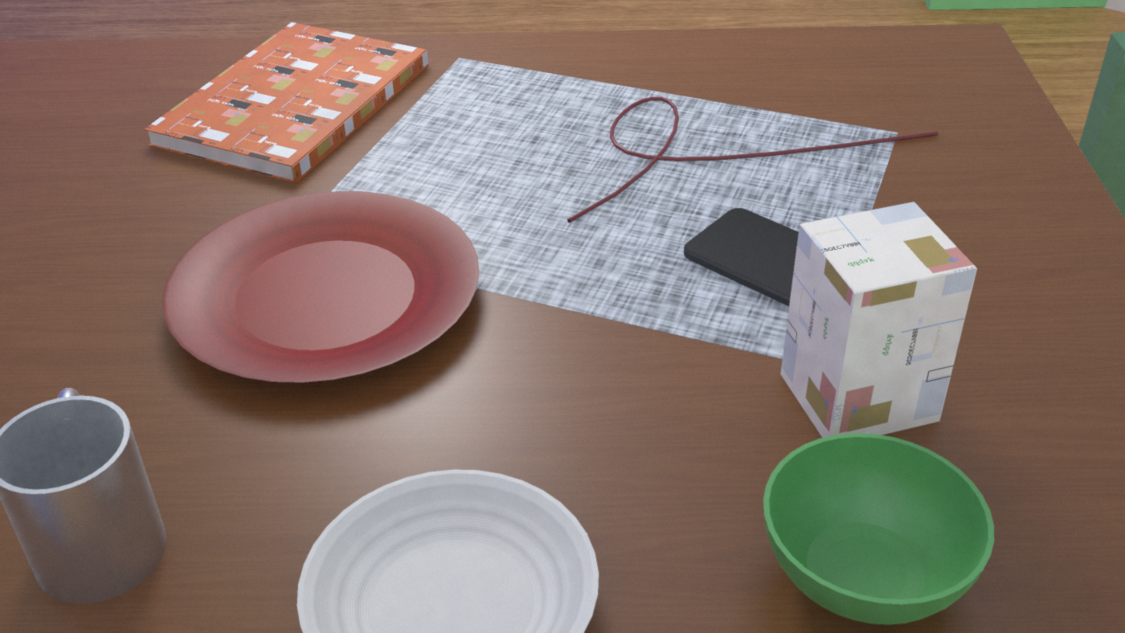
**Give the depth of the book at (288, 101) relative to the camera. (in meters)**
1.066

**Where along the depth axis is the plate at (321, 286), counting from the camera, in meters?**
0.880

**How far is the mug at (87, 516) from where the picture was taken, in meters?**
0.633

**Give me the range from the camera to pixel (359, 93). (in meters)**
1.075

